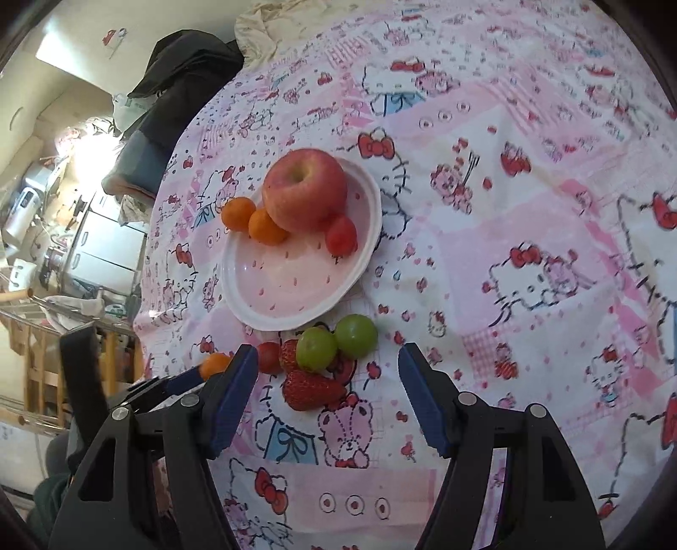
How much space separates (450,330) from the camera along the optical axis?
0.149 m

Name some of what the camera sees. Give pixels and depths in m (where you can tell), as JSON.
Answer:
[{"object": "cream fabric", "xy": [271, 30]}, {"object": "strawberry", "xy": [311, 389], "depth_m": 0.178}, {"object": "pink Hello Kitty cloth", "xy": [528, 211], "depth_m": 0.143}]

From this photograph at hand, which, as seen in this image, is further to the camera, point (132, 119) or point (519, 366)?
point (132, 119)

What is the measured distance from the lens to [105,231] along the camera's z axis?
1.840 metres

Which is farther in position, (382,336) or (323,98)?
(323,98)

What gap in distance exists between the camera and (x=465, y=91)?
0.608 ft

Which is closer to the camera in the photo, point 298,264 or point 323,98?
point 298,264

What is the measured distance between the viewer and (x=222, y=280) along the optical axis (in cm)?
28.4

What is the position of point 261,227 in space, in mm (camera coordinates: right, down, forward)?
(-69, -56, 262)

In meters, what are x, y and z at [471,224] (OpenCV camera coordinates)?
(0.109, -0.044, 0.175)

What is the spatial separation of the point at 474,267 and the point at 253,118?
47.3 cm

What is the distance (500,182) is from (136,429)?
9.96 inches

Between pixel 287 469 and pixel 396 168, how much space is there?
28.8 centimetres

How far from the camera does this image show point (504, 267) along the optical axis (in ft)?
0.476

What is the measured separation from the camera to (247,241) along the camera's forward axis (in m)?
0.309

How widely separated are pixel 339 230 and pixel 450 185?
10.4 cm

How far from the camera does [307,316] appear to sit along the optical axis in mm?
211

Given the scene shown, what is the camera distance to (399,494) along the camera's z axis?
0.125 m
